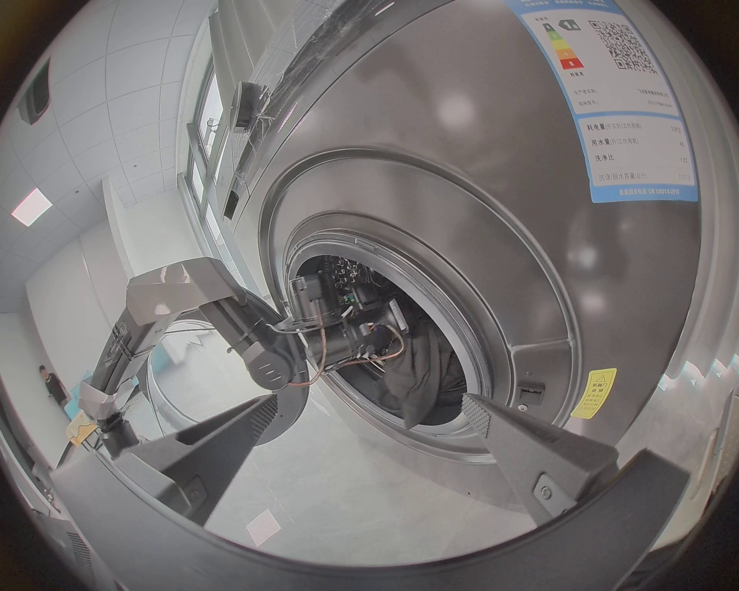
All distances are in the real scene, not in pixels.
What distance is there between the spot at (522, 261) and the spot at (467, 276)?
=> The vector from the spot at (522, 261) to the spot at (467, 276) has a length of 0.036 meters.
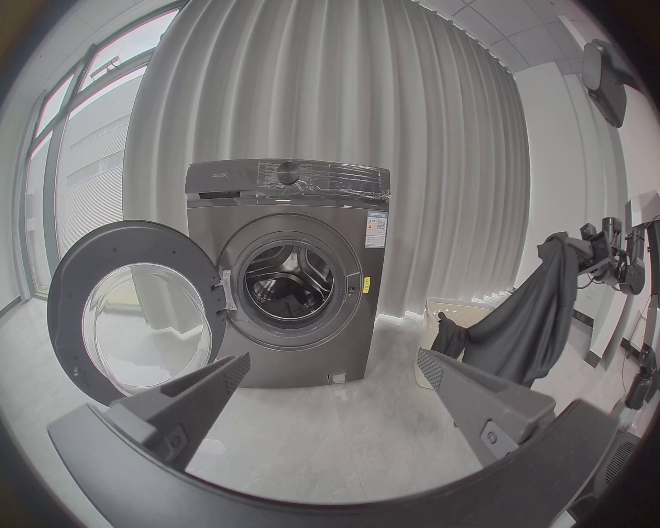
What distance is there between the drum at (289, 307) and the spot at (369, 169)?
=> The vector from the drum at (289, 307) to the spot at (369, 169) has a length of 0.547 meters.
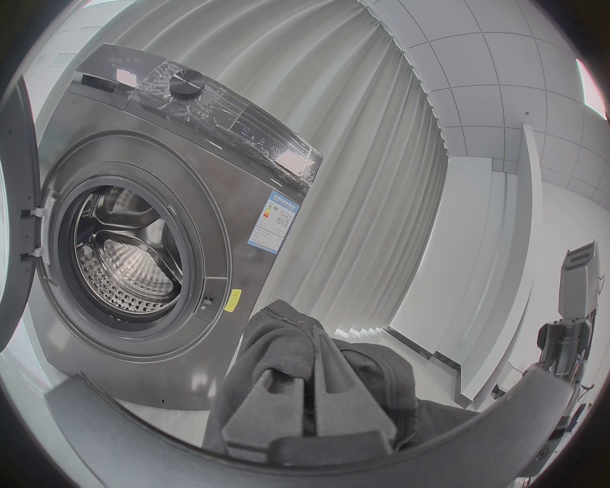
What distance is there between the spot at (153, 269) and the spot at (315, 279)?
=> The vector from the spot at (153, 269) to the spot at (315, 279) has a length of 0.852 meters.
